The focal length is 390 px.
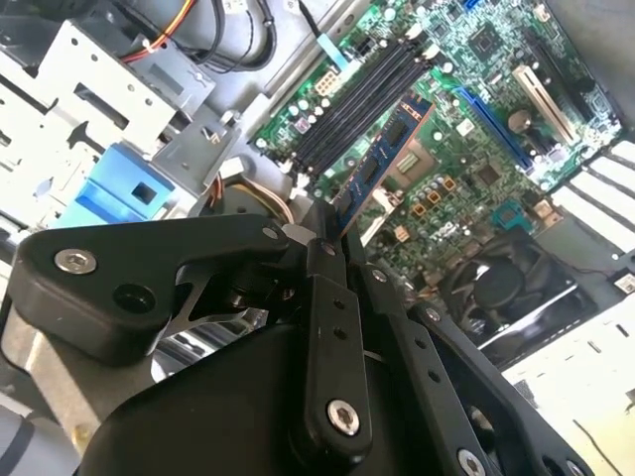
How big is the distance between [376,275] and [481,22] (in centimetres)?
29.0

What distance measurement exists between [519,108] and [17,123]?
0.37 meters

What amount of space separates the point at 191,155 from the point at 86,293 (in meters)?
0.21

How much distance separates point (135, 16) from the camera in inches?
11.03

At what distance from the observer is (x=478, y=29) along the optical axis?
1.036 ft

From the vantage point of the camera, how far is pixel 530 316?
0.928ft

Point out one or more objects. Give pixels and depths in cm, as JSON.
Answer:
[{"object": "fan", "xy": [496, 283], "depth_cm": 32.5}, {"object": "ram", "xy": [382, 160], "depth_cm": 13.6}]

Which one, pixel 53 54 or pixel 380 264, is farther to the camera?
pixel 380 264

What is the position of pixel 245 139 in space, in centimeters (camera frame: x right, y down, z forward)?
(-6.6, -9.1, 36.6)

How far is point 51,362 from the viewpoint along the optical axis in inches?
2.55

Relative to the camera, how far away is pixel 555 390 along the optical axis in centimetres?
54.9

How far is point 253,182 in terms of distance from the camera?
38.7 cm

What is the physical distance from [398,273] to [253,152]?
0.664 ft

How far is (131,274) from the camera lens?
0.07 m

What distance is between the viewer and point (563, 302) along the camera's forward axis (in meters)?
0.28

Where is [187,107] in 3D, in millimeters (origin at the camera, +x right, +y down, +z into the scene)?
(-100, -100, 302)

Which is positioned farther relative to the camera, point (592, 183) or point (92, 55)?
point (592, 183)

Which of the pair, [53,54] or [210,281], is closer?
[210,281]
